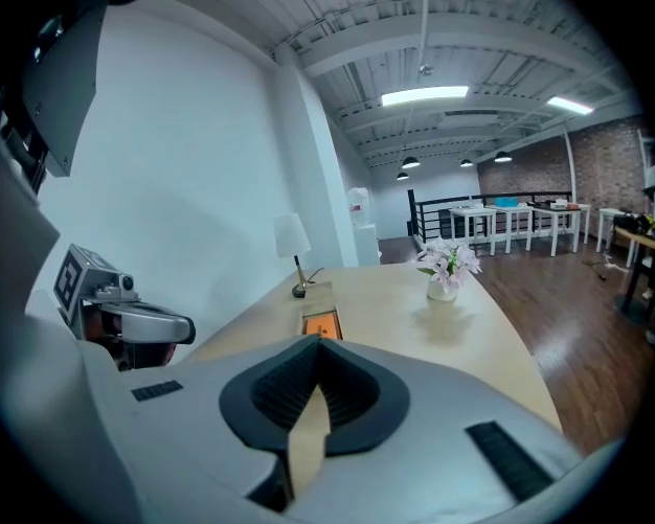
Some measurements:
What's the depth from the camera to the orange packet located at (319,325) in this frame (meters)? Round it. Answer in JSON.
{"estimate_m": 0.39}

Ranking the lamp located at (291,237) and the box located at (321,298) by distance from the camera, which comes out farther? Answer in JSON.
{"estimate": "lamp"}

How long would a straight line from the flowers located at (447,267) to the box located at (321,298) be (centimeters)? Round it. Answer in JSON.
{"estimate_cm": 41}

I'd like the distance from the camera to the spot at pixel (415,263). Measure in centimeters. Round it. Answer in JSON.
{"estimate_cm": 79}

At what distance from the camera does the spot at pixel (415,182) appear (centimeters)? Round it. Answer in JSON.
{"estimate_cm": 454}

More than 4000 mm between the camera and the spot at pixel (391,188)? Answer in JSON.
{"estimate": true}

